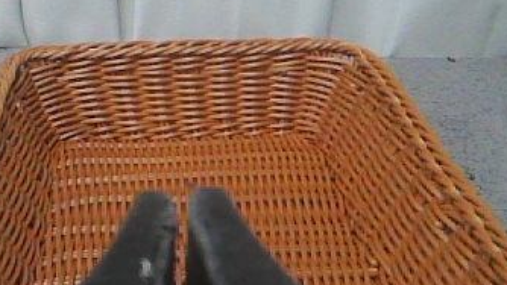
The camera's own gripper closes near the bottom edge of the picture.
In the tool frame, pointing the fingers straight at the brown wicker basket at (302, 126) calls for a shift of 8.9cm to the right and 14.0cm down.
